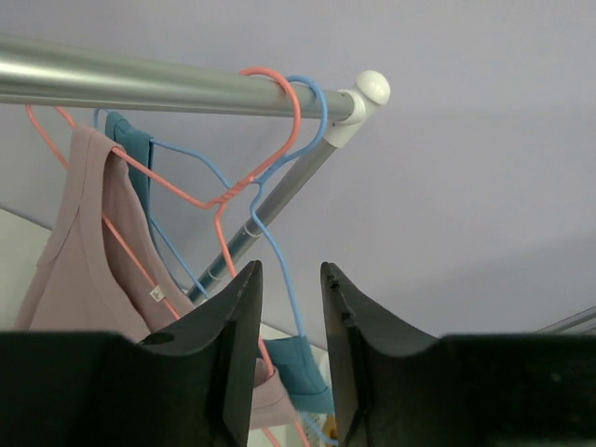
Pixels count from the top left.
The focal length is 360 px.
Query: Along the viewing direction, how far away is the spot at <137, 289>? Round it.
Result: ~32 cm
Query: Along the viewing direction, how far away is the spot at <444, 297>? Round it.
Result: ~68 cm
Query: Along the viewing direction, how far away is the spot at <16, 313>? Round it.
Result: ~52 cm
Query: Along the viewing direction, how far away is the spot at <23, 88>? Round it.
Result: ~11 cm
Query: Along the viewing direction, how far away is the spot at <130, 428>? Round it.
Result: ~4 cm
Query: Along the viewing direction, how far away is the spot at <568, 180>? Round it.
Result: ~49 cm
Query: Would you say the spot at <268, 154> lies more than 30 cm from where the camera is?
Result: yep
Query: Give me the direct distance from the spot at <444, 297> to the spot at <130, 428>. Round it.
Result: ~71 cm
